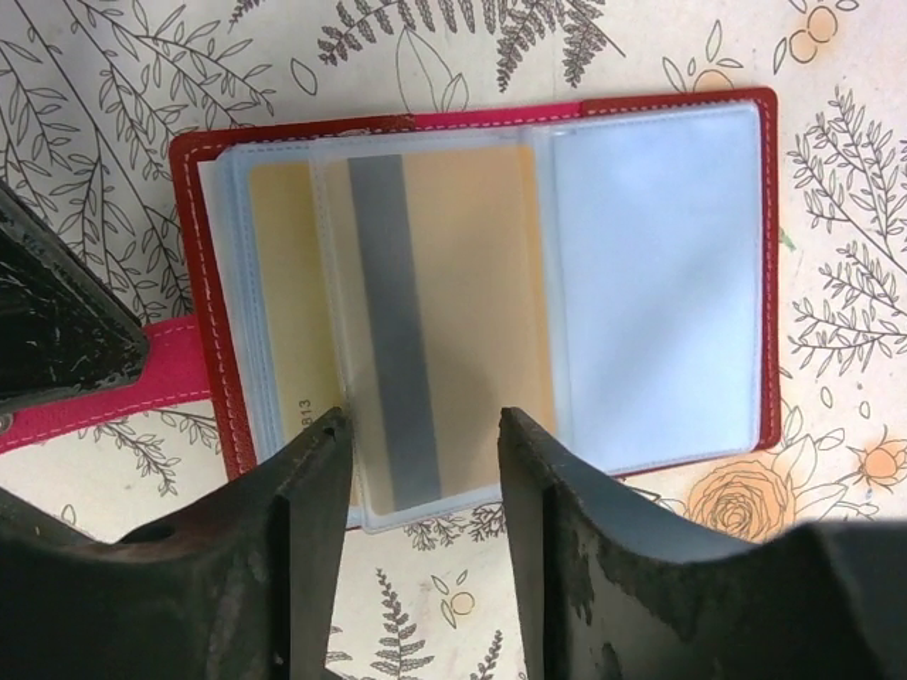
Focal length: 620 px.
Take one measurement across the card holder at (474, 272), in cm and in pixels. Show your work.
True size ~ 14.4 cm
Edge pixels: (235, 343), (763, 298)
Size in the image = sqrt((763 - 235)**2 + (343 - 298)**2) = 530 px
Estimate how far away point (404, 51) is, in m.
0.151
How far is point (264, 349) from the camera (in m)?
0.144
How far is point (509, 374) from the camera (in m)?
0.158
